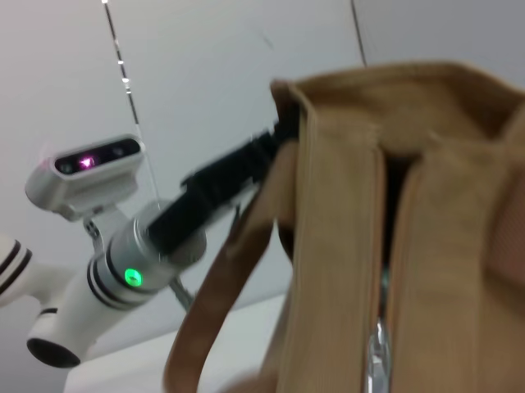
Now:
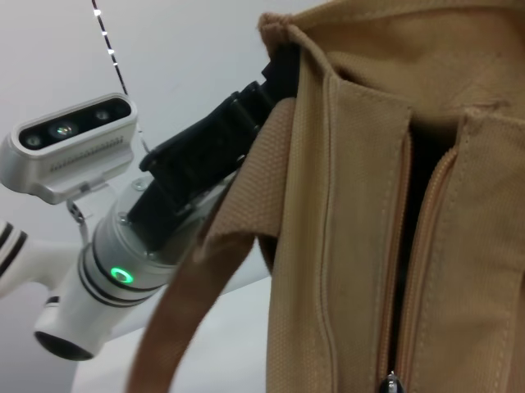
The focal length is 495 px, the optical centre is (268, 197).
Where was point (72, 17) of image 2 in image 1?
[90, 54]
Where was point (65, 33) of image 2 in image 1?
[82, 67]
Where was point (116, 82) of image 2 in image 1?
[129, 114]
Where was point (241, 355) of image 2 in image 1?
[226, 377]
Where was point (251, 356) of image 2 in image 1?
[236, 378]
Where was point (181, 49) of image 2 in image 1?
[188, 90]
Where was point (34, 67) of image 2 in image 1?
[50, 96]
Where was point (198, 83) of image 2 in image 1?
[201, 121]
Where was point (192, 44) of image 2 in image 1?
[198, 86]
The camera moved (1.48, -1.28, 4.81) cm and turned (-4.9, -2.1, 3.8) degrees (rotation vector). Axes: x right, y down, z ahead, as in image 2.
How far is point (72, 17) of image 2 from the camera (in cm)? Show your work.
Same point in image 1: (90, 54)
Lens distortion: small
With the camera's turn undone = (90, 54) rotated by (4.9, 2.1, -3.8) degrees = (95, 21)
Shift in x = 95 − 72 = 23 px
Pixels from centre = 95 − 268 = -173 px
Depth = (focal length × move right − pixels from centre × move ahead) ÷ shift = (495 × 1.48 − (-173) × 4.81) ÷ 23 = (732.6 − (-832.13)) ÷ 23 = 1564.73 ÷ 23 = 68.0 cm
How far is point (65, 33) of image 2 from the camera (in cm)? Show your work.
Same point in image 1: (82, 67)
Lens distortion: small
With the camera's turn undone = (82, 67) rotated by (4.9, 2.1, -3.8) degrees = (88, 35)
Shift in x = 88 − 65 = 23 px
Pixels from centre = 88 − 268 = -180 px
Depth = (focal length × move right − pixels from centre × move ahead) ÷ shift = (495 × 1.48 − (-180) × 4.81) ÷ 23 = (732.6 − (-865.8)) ÷ 23 = 1598.4 ÷ 23 = 69.5 cm
